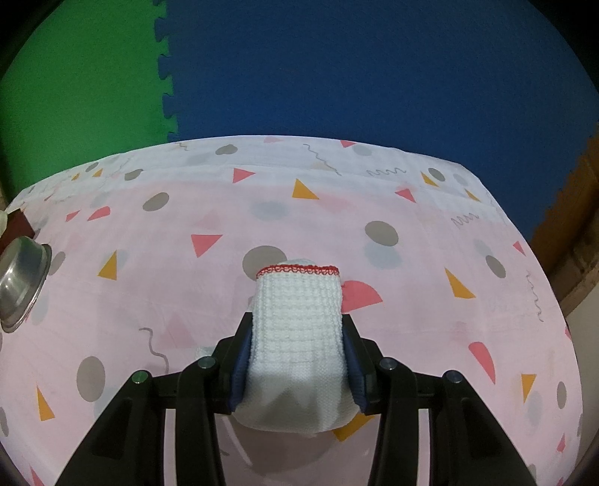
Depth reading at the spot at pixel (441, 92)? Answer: Around 10 inches.
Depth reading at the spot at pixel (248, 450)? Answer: Around 3 inches.
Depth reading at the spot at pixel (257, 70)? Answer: Around 10 inches.
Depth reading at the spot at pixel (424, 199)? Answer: Around 9 inches.
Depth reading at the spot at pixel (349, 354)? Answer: Around 3 inches.
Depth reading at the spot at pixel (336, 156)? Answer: Around 11 inches.
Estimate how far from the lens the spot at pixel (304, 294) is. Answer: The depth is 4 inches.
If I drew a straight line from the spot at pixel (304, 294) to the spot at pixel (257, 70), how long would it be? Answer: Approximately 13 inches.
